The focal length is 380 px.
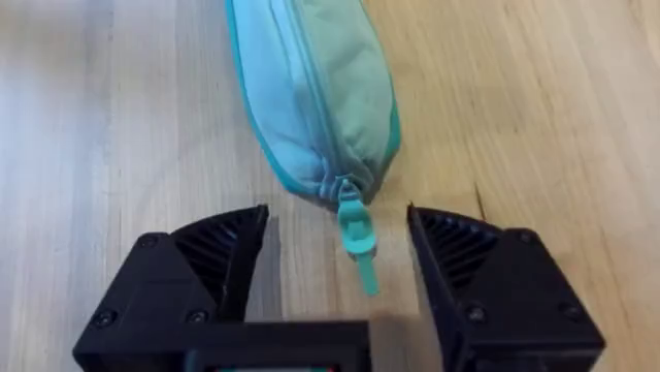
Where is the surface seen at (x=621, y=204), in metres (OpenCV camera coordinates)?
(0.171, 0.014, 0.225)

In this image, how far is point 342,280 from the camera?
0.218 m

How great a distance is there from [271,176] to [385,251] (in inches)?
3.29

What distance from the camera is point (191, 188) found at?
0.237 metres

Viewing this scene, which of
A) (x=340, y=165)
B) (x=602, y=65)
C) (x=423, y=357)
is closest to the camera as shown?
(x=340, y=165)

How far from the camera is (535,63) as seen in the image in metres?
0.253

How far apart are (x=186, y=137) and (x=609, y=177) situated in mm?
266

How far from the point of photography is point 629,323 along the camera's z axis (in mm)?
206

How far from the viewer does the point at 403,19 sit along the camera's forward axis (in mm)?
266

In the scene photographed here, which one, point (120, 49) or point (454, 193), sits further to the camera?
point (120, 49)

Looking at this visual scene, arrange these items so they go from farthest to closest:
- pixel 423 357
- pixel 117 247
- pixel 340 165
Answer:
pixel 117 247
pixel 423 357
pixel 340 165

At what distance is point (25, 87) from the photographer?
261 millimetres

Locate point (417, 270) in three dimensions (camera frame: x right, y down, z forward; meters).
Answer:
(0.047, 0.051, 0.216)

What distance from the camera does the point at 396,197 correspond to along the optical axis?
230mm

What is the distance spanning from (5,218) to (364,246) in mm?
225

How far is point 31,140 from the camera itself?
0.250 m

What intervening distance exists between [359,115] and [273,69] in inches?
1.72

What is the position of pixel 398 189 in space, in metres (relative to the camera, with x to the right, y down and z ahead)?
(0.039, 0.006, 0.232)

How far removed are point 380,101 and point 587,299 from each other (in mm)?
160

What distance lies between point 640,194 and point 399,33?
18.1cm

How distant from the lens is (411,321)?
0.690 ft

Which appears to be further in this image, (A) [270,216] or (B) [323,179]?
(A) [270,216]
